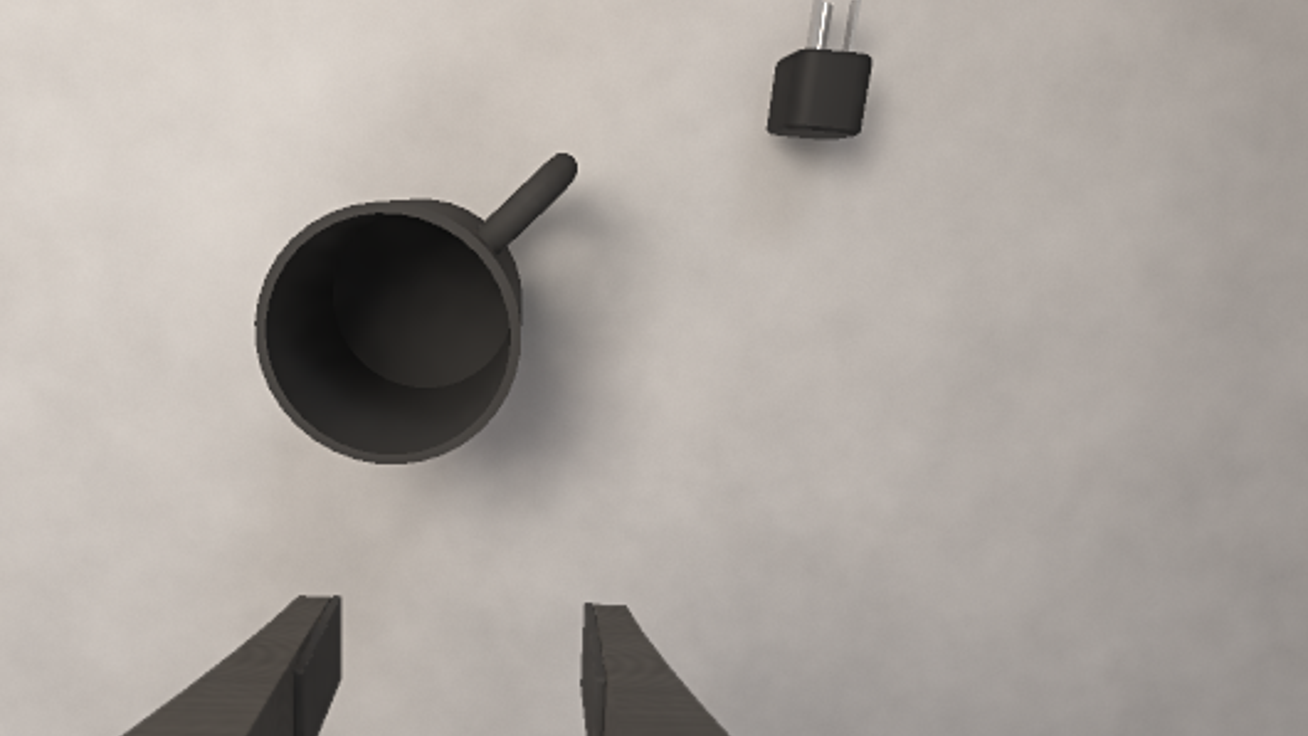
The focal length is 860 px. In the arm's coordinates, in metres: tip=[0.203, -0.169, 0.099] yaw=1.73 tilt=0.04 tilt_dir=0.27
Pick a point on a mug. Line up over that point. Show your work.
Mug: at (401, 322)
Going straight down, the gripper lands at: (494, 409)
Offset right in the picture: about -0.037 m
Offset up in the picture: about 0.035 m
Picture right, in the arm's axes = (cos(yaw), sin(yaw)) = (cos(1.73), sin(1.73)) = (-0.159, 0.987)
Picture up, in the arm's axes = (-sin(yaw), cos(yaw)) = (-0.987, -0.159)
Move = offset right * picture right + offset up * picture up = -0.037 * (-0.159, 0.987) + 0.035 * (-0.987, -0.159) = (-0.029, -0.042) m
Target = tip + move = (0.203, -0.169) + (-0.029, -0.042) = (0.174, -0.211) m
Distance to move = sqrt((-0.029)^2 + (-0.042)^2) = 0.051 m
Already lined up (within 0.02 m)? 0.051 >= 0.02, so no
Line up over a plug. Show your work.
Plug: at (820, 82)
Going straight down, the gripper lands at: (494, 409)
Offset right in the picture: about 0.106 m
Offset up in the picture: about 0.125 m
Picture right, in the arm's axes = (cos(yaw), sin(yaw)) = (cos(1.73), sin(1.73)) = (-0.159, 0.987)
Picture up, in the arm's axes = (-sin(yaw), cos(yaw)) = (-0.987, -0.159)
Move = offset right * picture right + offset up * picture up = 0.106 * (-0.159, 0.987) + 0.125 * (-0.987, -0.159) = (-0.140, 0.085) m
Target = tip + move = (0.203, -0.169) + (-0.140, 0.085) = (0.063, -0.084) m
Distance to move = sqrt((-0.140)^2 + 0.085^2) = 0.164 m
Already lined up (within 0.02 m)? 0.164 >= 0.02, so no
